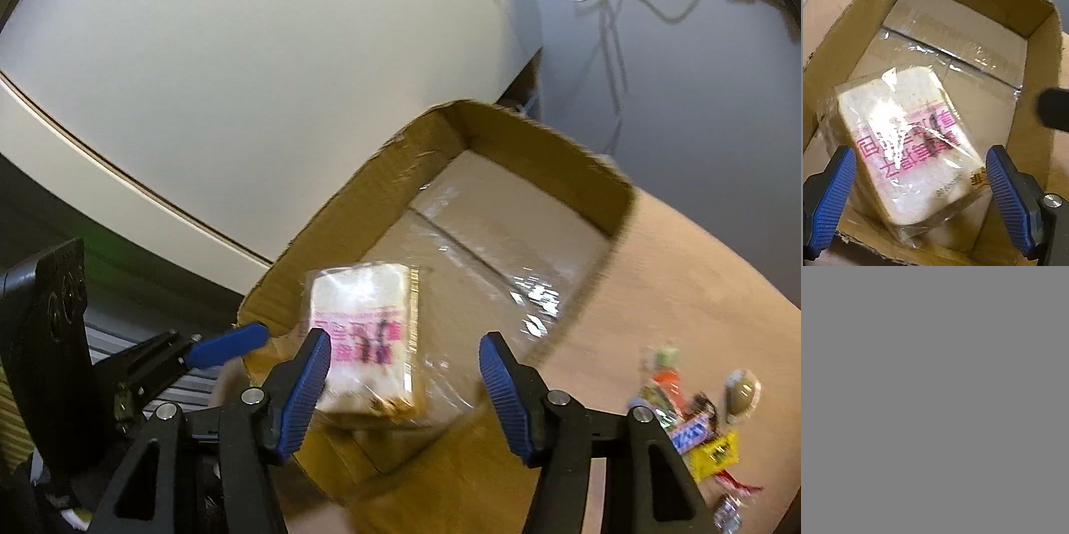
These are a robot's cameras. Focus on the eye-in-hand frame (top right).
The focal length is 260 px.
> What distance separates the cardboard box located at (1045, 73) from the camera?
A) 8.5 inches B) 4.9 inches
A) 8.5 inches
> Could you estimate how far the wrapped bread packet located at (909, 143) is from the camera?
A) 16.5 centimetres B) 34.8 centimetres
A) 16.5 centimetres
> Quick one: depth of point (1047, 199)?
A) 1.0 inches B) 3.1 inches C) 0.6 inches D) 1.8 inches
B) 3.1 inches
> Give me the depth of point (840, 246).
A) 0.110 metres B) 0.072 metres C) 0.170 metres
C) 0.170 metres
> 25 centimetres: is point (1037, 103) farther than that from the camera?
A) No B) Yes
A) No
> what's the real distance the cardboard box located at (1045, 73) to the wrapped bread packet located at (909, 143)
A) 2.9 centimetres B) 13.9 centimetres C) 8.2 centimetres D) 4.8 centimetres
B) 13.9 centimetres
